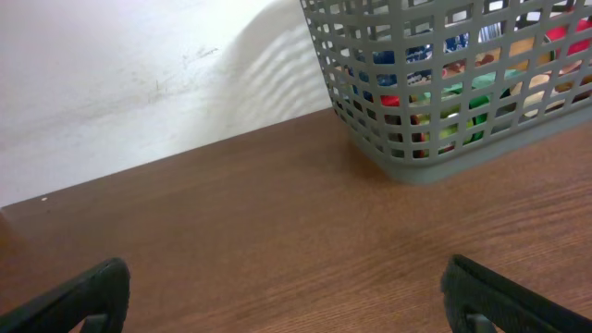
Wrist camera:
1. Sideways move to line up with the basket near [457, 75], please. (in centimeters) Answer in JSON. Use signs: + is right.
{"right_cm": 14.9}
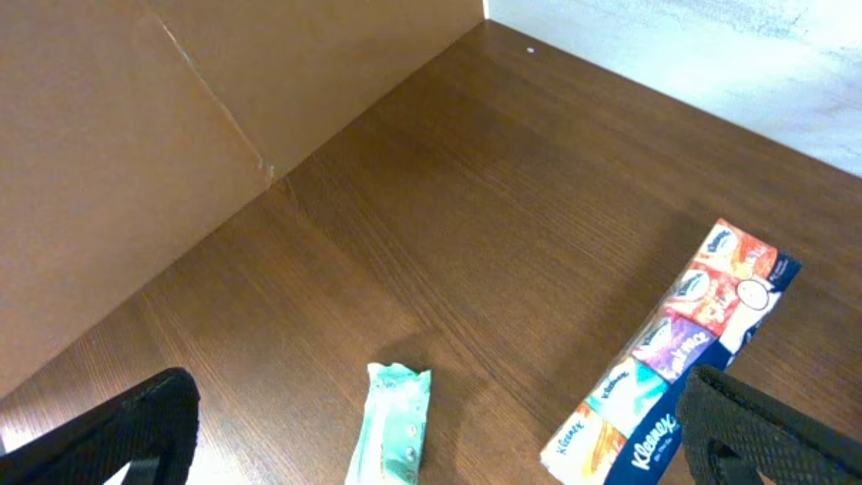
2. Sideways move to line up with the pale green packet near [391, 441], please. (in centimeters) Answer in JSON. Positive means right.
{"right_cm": -5.4}
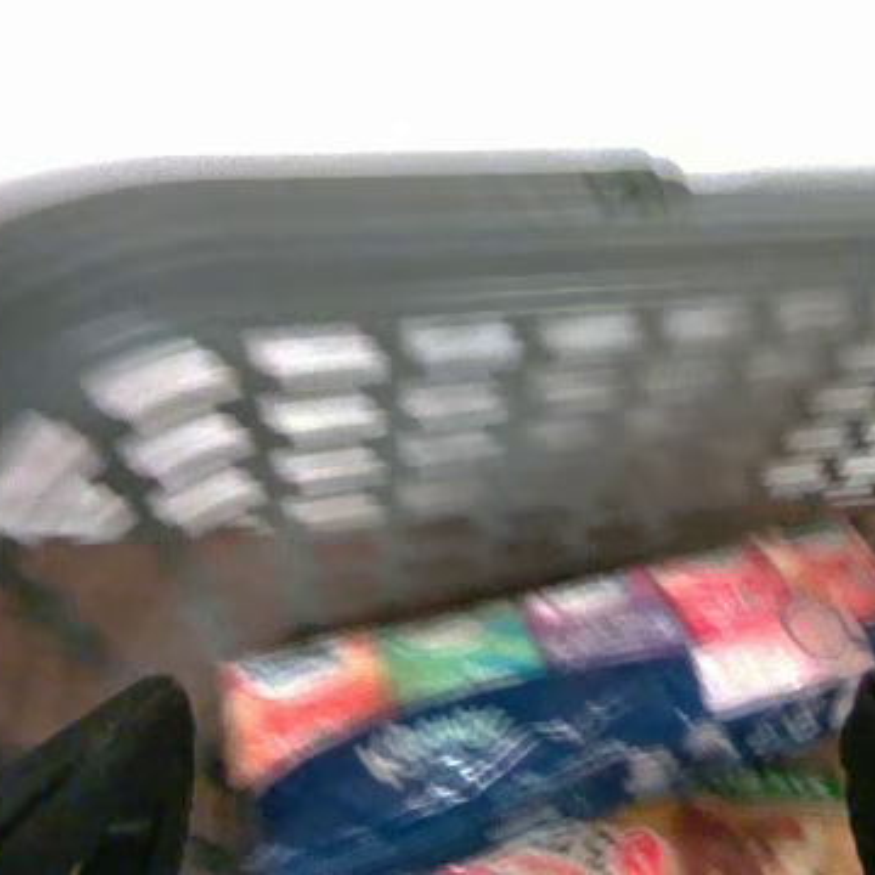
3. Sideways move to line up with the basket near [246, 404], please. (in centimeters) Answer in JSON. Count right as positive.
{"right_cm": -7.5}
